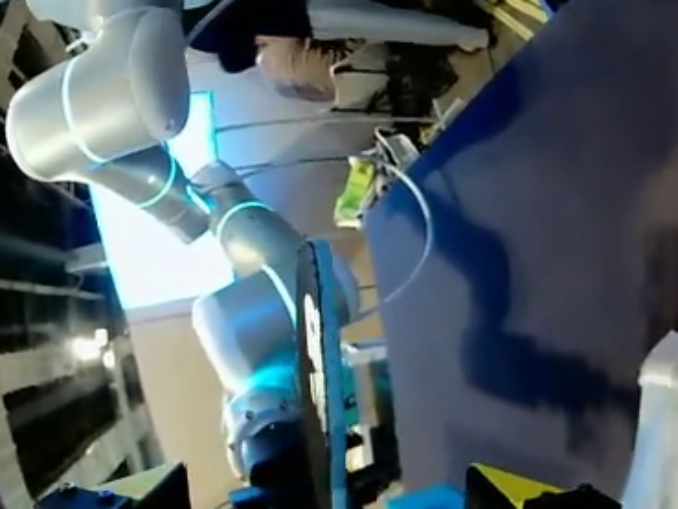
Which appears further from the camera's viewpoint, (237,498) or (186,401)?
(186,401)

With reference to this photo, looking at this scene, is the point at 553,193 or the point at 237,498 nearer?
the point at 237,498

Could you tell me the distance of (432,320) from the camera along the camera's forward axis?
726mm

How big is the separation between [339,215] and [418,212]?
1.086 meters

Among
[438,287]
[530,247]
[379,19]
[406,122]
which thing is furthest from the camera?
[406,122]

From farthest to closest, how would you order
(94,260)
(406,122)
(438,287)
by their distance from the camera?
(94,260) > (406,122) > (438,287)

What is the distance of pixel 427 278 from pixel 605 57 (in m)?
0.529

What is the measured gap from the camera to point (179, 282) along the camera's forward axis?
1.878m

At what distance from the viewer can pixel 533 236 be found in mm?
425

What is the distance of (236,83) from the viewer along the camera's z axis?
1817 millimetres

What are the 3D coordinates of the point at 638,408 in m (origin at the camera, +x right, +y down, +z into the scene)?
(0.287, 0.130, 0.266)

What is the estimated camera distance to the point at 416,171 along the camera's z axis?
28.61 inches

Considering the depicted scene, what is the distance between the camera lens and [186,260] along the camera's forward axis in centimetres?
185.4

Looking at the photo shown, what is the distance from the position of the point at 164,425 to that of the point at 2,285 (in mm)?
4594

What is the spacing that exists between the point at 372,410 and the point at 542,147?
1567mm

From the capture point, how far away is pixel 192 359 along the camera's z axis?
2.170m

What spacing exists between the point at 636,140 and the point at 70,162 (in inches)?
20.42

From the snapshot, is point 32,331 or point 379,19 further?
point 32,331

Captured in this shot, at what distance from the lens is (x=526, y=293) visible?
0.448 meters

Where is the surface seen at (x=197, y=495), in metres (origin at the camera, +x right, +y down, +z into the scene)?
(-0.970, 1.593, 2.134)

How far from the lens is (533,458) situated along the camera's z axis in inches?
16.57

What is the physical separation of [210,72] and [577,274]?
1967mm

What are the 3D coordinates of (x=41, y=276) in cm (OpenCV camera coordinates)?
(-507.8, 13.2, 525.3)
